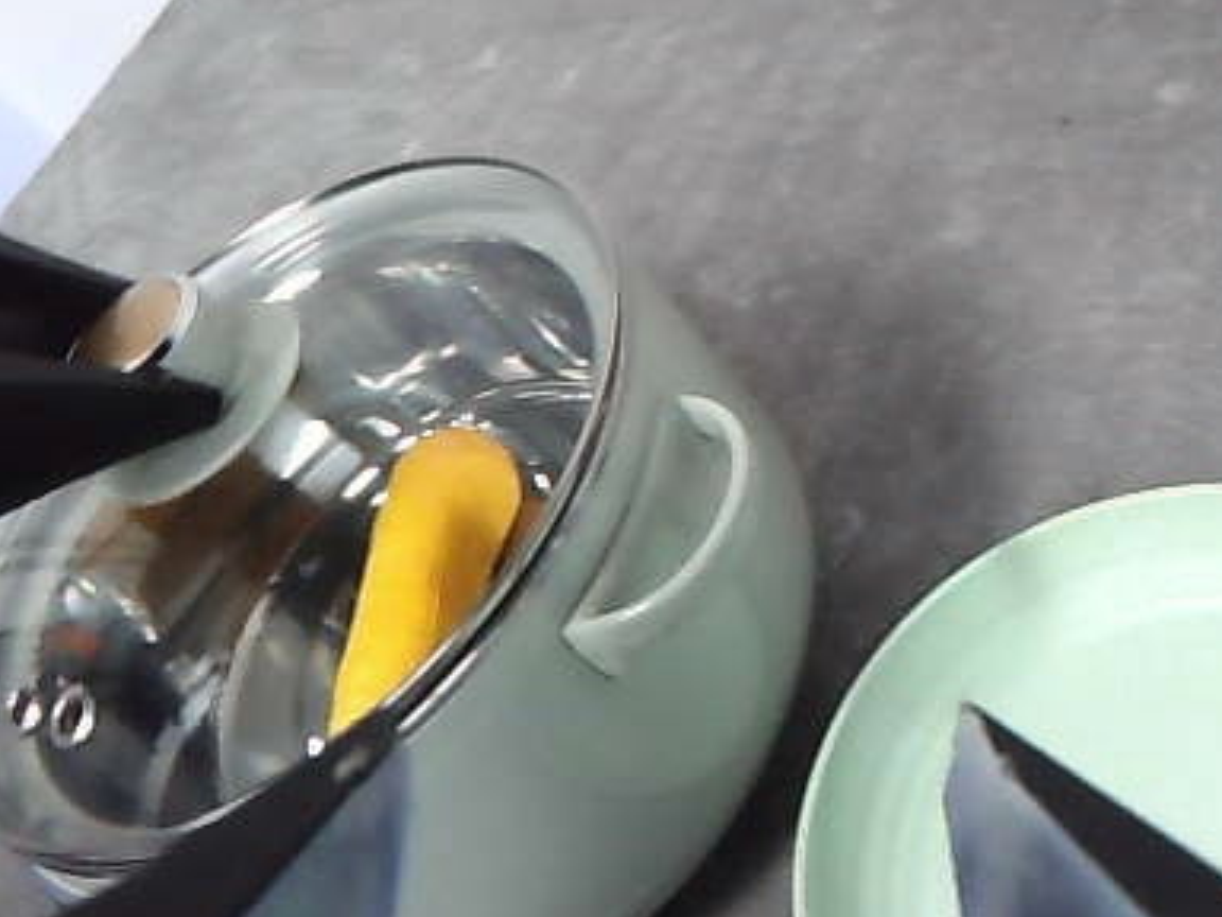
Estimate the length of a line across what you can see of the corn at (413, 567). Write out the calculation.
True size ≈ 10.0 cm
Edge pixels: (331, 689), (499, 442)
Size in the image = √((499 - 331)² + (689 - 442)²) = 299 px
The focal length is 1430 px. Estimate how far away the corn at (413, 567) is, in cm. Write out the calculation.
Distance = focal length × true size / size in the image = 1430 × 10.0 / 299 = 47.8 cm
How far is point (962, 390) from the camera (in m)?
0.489
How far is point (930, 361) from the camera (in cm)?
50.4
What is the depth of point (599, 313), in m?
0.399
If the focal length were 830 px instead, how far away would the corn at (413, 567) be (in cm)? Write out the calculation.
Distance = focal length × true size / size in the image = 830 × 10.0 / 299 = 27.8 cm
